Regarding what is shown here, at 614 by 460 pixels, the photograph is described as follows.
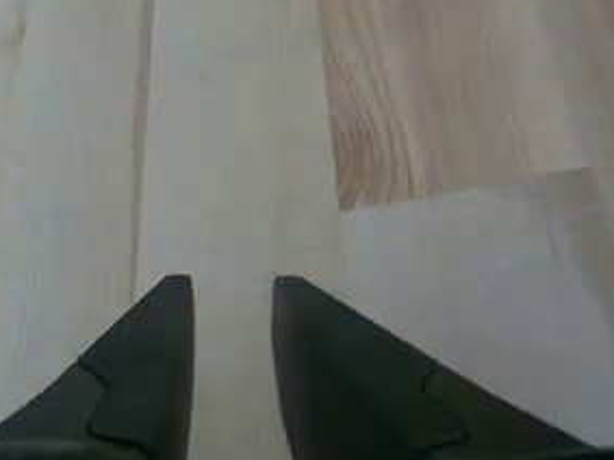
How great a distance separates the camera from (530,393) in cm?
11.9

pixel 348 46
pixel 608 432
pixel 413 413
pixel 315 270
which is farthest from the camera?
pixel 348 46

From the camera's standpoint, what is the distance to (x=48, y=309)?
0.149 m

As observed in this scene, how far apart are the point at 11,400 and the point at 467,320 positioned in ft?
0.299

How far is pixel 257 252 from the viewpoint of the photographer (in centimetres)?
14.2

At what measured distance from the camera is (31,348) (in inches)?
5.74

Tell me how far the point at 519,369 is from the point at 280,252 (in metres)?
0.046

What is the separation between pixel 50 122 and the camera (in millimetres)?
176

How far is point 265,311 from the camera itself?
13.6 cm

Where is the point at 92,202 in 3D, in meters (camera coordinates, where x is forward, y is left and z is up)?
(0.159, 0.050, 0.006)

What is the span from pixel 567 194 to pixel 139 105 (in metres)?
0.096

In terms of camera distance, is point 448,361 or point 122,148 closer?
point 448,361

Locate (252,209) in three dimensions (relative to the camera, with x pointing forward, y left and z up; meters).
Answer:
(0.147, 0.012, 0.004)

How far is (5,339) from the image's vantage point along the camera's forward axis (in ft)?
0.487

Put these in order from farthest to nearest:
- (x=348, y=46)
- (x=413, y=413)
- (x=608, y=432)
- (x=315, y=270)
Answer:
(x=348, y=46)
(x=315, y=270)
(x=608, y=432)
(x=413, y=413)

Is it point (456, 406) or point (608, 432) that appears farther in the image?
point (608, 432)

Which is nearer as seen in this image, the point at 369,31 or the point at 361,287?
the point at 361,287

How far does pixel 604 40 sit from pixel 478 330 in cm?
6.2

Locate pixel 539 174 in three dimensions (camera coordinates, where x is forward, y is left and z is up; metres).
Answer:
(0.135, -0.040, 0.010)

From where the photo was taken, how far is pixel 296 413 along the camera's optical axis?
9.6 cm

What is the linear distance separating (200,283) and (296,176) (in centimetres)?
2.9

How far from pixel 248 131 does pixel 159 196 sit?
0.081 feet

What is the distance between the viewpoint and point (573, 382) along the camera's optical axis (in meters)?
0.118
